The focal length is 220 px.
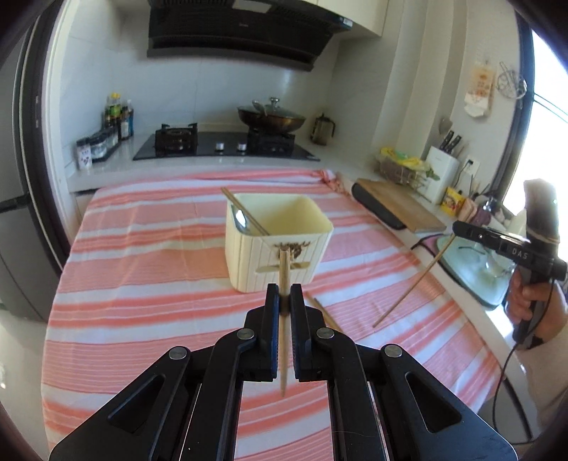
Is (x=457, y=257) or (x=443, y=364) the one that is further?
(x=457, y=257)

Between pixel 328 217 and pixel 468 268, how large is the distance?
0.448 m

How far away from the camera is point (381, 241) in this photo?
1.880 feet

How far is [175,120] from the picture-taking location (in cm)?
97.6

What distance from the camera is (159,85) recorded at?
80.9cm

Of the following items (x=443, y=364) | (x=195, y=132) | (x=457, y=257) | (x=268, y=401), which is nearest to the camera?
(x=268, y=401)

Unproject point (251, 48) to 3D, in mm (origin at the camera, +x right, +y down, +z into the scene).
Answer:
(-152, -925, 789)

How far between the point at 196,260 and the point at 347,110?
111.1cm

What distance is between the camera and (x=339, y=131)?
1128mm

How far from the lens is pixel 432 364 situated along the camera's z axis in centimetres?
28.7

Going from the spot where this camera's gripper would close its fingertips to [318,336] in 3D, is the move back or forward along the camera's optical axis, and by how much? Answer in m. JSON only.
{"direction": "back", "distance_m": 0.058}

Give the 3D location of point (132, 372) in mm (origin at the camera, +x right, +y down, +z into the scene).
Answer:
(-206, 189, 203)

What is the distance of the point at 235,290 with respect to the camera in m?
0.368

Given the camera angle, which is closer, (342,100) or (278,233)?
(278,233)

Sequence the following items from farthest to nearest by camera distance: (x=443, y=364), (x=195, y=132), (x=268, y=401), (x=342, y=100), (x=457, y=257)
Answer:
(x=342, y=100) → (x=195, y=132) → (x=457, y=257) → (x=443, y=364) → (x=268, y=401)

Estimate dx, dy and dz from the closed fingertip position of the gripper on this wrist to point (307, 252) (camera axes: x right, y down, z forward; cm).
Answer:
(4.1, -0.6, 22.0)

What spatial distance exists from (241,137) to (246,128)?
200mm

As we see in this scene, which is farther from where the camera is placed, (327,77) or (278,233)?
(327,77)

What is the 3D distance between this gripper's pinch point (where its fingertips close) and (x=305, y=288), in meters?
0.283

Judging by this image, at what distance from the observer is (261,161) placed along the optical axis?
76.7 cm

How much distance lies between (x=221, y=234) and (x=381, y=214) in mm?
488

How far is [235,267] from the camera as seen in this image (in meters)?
0.342

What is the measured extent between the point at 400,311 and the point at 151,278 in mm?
491

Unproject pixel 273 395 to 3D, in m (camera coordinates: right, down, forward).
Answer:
(-0.012, 0.214, 0.234)

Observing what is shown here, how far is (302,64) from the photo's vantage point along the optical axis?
36.56 inches

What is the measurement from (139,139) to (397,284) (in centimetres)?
117.1

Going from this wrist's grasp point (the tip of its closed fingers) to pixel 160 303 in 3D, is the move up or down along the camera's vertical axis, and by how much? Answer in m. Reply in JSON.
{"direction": "down", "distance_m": 0.077}
